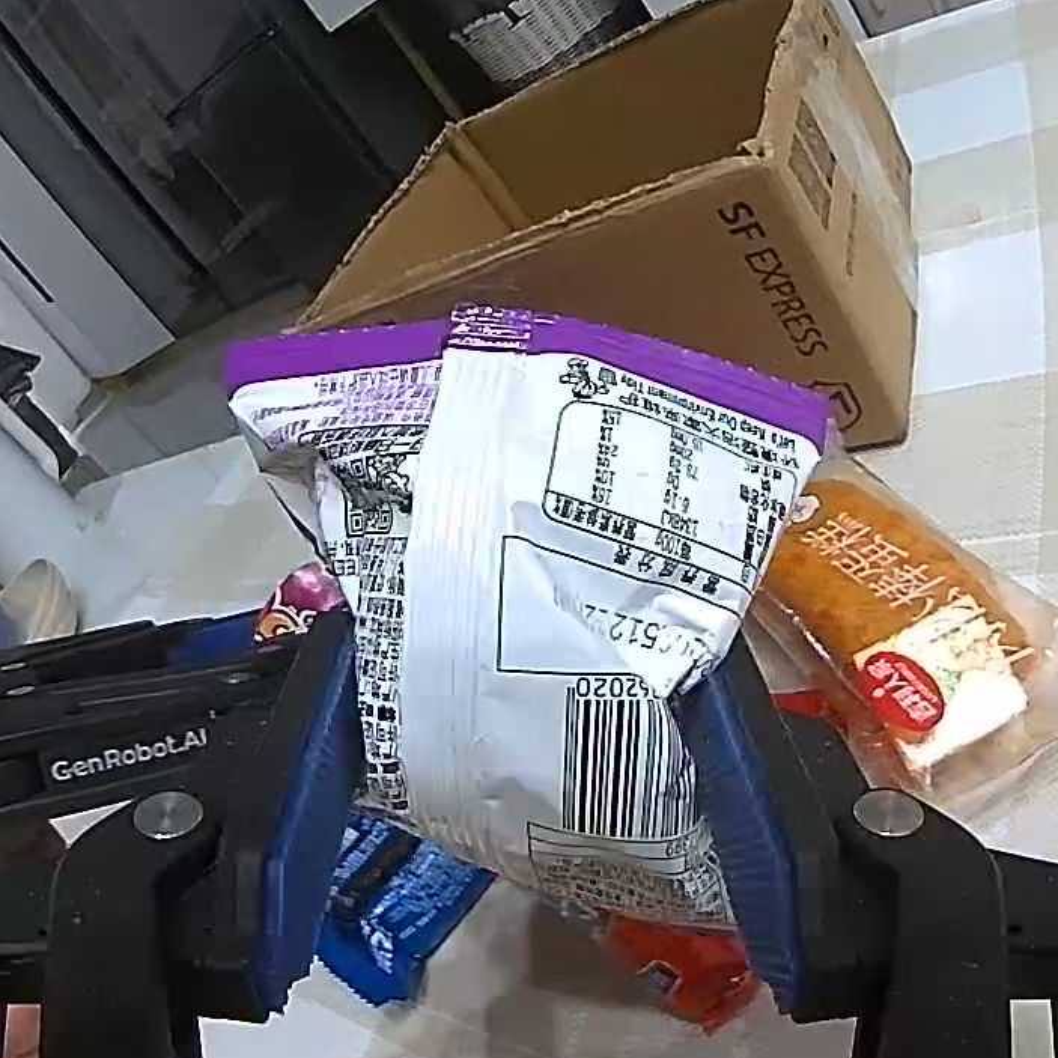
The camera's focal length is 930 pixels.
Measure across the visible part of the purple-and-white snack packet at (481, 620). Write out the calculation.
True size: about 6.9 cm
Edge pixels: (437, 842), (542, 316)
Size in the image = sqrt((542 - 437)^2 + (842 - 316)^2) = 536 px
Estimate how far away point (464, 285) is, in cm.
31.2
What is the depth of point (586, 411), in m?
0.113
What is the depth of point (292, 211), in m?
2.527
